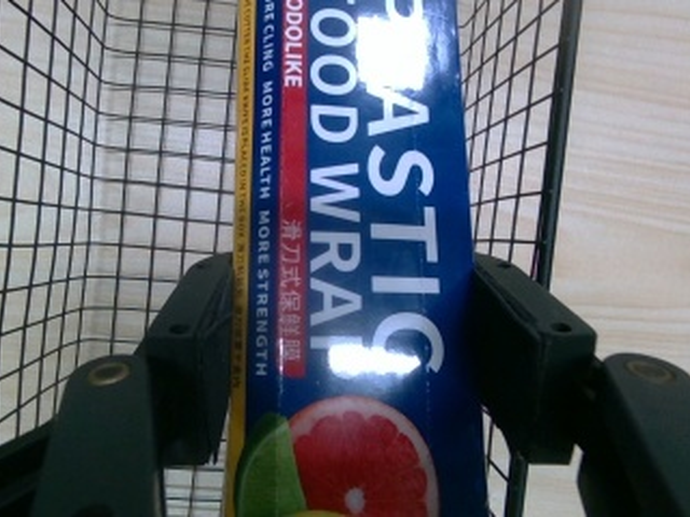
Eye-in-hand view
1. From this vantage point, how far off is the spot at pixel (78, 199)?
16.6cm or so.
2. Going by depth from the camera, is the spot at pixel (192, 199) the nearer one relative to the spot at pixel (663, 162)? True or false?
true
3. In three-dimensional space, how far apart are the spot at pixel (85, 149) and the spot at pixel (192, 199)?
4.7cm or so.
4. How far is the spot at pixel (635, 177) from me, looking through this camera?
Roughly 21.8cm from the viewpoint.
5. Give me the range from the camera to the spot at pixel (1, 408).
It's 18.0cm away.
6. Estimate the distance from the camera to the spot at pixel (169, 89).
About 18.4cm from the camera.
7. Guess how far the spot at pixel (85, 149) is from the lens.
Depth: 18.0cm.
